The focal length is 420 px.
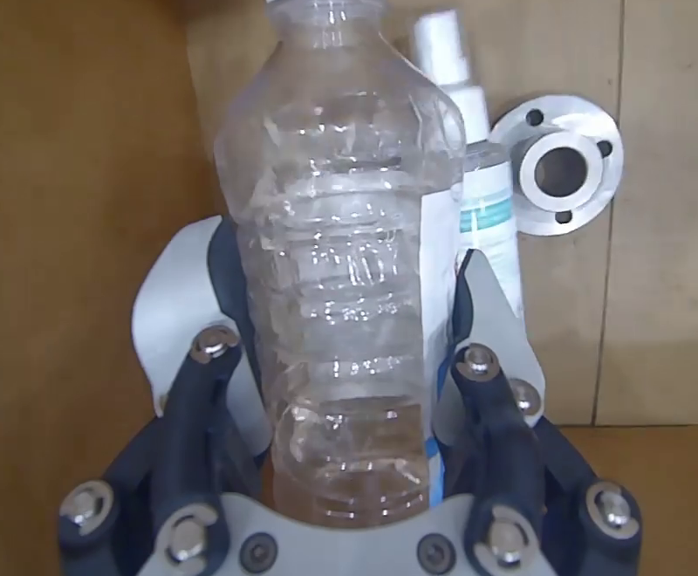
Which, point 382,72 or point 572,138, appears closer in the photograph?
point 382,72

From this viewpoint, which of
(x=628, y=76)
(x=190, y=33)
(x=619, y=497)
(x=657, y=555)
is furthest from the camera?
(x=190, y=33)

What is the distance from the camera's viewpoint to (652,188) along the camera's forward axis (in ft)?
0.539

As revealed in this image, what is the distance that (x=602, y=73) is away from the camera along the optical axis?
6.06 inches

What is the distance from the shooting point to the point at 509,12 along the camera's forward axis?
153 millimetres

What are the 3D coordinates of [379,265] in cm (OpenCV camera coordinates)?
(0.7, -0.5, 9.9)

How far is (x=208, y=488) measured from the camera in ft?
0.228

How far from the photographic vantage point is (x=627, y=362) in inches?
7.49

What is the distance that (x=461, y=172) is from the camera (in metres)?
0.105

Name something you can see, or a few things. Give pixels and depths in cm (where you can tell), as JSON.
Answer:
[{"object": "white spray bottle", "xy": [478, 160], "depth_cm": 14.1}, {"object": "clear plastic bottle", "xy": [340, 212]}, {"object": "metal flange", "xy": [560, 163], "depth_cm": 14.4}]

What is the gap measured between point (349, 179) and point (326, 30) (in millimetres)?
37

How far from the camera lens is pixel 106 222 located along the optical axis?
0.481 ft

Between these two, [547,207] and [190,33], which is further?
[190,33]

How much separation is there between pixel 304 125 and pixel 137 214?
102mm

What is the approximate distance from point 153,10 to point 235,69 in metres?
0.039

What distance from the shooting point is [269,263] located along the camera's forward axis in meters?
0.101

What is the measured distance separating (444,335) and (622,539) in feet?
0.192

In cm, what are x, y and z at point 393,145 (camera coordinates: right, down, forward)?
(1.0, -3.2, 9.2)
